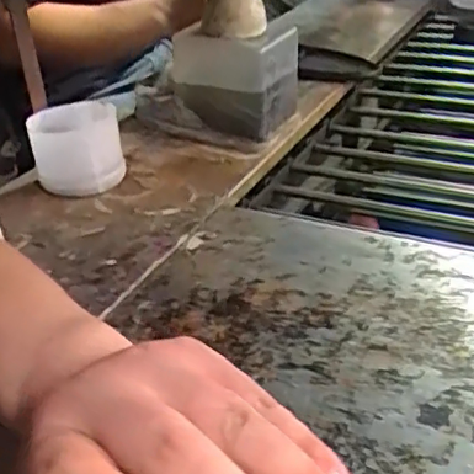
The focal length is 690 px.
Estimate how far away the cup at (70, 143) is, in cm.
72.8
